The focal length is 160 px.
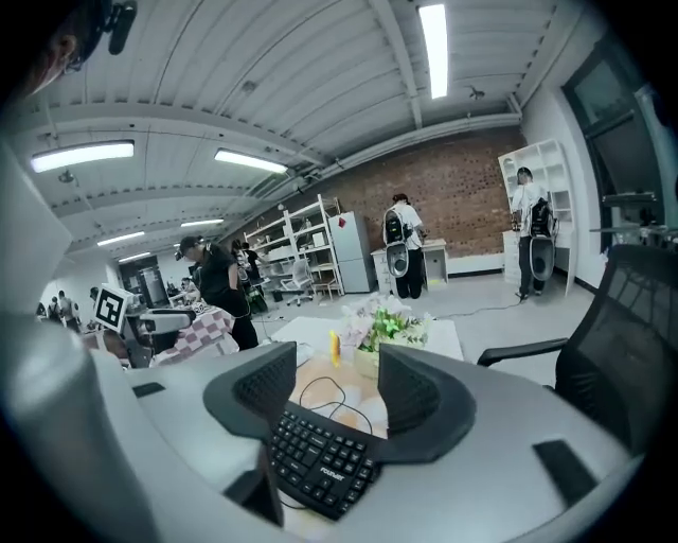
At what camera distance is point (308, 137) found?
2.25 meters

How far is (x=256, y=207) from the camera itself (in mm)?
4650

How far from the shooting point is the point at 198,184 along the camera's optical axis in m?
2.45

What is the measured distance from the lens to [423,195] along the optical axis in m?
2.56

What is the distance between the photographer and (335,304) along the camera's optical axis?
2.82 metres

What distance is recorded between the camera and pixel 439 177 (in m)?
2.33

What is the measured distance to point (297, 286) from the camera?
309.2 cm

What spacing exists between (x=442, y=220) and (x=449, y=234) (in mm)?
301

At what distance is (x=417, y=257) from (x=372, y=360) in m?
2.08

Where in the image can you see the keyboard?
(317,461)

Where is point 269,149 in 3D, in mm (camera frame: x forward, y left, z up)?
(2263, 1130, 2026)

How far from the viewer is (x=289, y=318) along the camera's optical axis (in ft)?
8.78

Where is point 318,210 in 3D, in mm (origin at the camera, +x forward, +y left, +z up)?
(3474, 389, 1275)

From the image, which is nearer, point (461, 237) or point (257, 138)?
point (257, 138)

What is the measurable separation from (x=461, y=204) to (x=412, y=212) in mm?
1196

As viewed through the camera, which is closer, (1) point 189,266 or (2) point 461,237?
(2) point 461,237

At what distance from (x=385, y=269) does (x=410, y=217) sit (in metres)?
1.02
